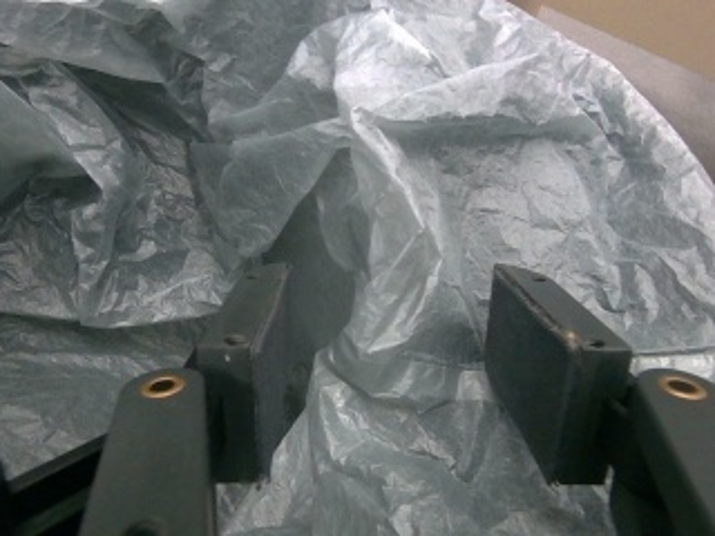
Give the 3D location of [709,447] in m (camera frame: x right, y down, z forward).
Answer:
(0.041, 0.021, 0.057)

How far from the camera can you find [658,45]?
125.8cm

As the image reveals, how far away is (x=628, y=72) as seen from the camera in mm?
1817

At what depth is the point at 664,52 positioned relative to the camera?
125.7 cm

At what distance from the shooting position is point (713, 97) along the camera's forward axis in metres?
1.76

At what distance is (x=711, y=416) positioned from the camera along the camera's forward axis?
0.06 meters

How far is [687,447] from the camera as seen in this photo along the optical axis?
57 millimetres

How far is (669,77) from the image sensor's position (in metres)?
1.82

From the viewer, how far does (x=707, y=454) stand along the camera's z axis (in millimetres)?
56

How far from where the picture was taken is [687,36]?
120.7cm
